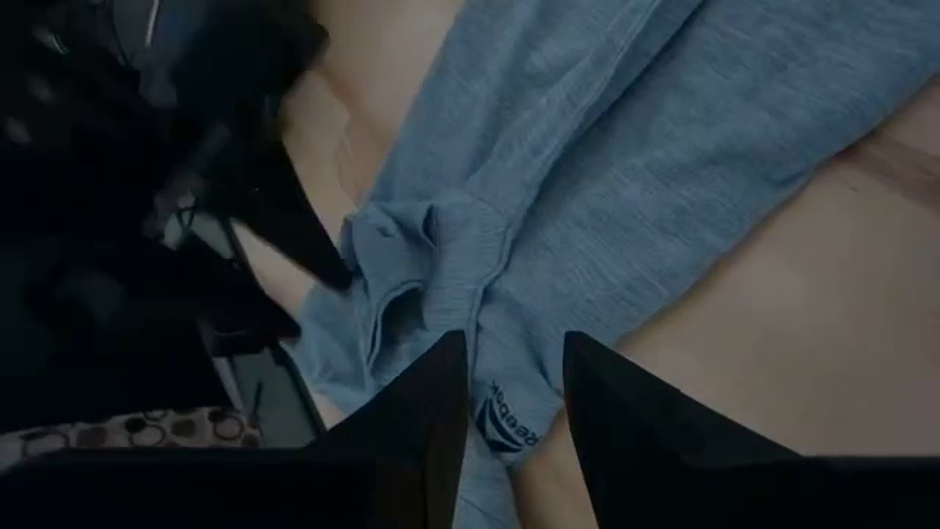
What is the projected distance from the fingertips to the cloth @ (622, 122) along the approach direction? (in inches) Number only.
4.5
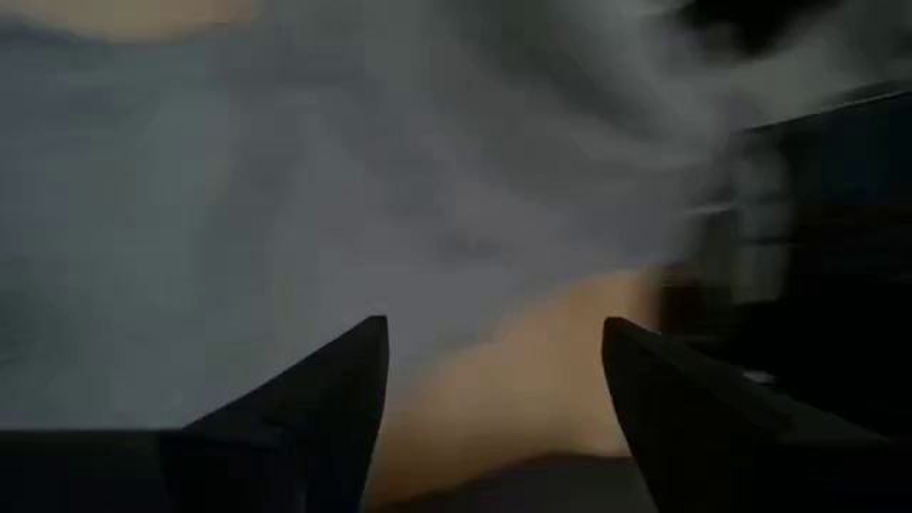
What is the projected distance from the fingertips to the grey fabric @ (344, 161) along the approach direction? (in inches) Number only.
5.8
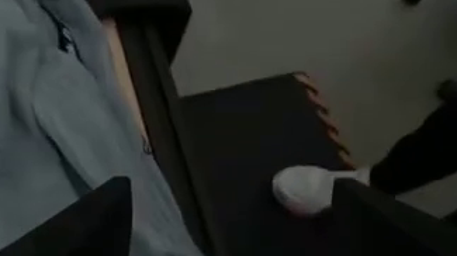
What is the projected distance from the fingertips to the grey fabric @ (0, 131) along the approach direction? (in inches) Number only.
2.3
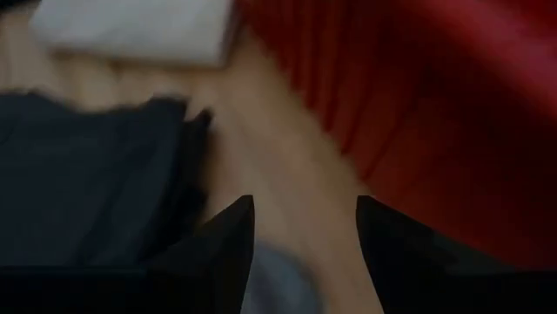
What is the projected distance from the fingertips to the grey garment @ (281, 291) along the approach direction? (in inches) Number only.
3.5
